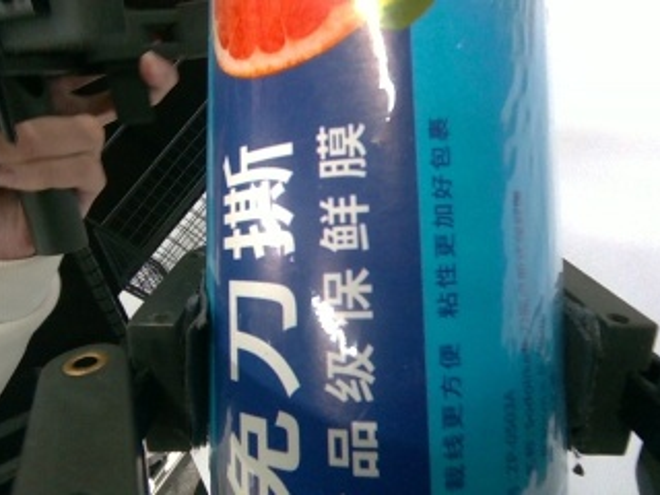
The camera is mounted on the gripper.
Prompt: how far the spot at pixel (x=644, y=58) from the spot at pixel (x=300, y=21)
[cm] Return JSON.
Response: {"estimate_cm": 26.6}

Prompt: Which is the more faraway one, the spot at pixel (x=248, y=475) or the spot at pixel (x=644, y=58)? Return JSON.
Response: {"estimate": "spot at pixel (x=644, y=58)"}

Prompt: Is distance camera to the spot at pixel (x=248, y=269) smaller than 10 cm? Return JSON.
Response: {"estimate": true}

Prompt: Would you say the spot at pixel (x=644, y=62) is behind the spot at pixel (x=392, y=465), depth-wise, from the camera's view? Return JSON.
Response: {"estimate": true}

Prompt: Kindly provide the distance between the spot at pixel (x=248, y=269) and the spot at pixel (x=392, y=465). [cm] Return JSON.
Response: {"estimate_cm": 3.2}

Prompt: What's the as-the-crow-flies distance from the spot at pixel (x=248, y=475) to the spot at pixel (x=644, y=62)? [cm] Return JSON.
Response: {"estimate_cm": 28.9}

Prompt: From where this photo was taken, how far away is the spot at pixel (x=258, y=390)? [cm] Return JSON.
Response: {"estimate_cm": 6.2}

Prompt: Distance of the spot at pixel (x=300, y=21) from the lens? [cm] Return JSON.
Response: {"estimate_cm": 6.0}

